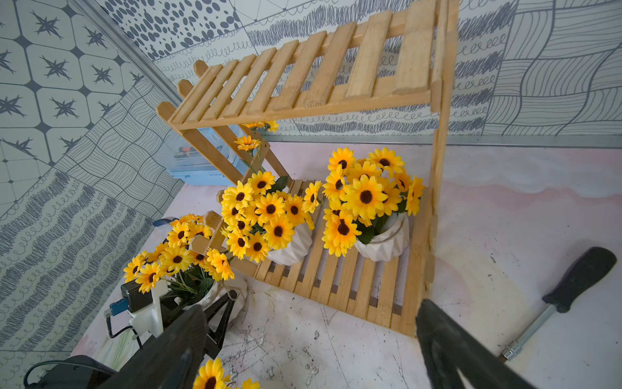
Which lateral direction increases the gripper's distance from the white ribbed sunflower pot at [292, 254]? right
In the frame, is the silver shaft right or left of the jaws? right
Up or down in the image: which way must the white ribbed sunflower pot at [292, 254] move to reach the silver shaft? down
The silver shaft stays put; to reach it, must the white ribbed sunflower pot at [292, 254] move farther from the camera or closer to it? closer
